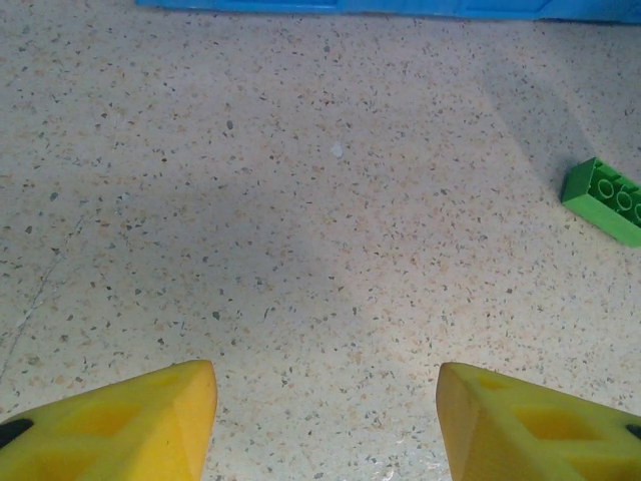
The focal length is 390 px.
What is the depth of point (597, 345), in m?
0.25
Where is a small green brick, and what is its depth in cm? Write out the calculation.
Location: (602, 195)
Endpoints: (595, 224), (625, 177)
Span in the image = √((625 − 595)² + (224 − 177)²) = 56 px
Physical span ≈ 3.6 cm
Depth = focal length × physical span ÷ span in the image = 390 × 3.6 ÷ 56 = 25.1 cm
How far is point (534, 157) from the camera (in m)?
0.28
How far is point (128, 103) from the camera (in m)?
0.21
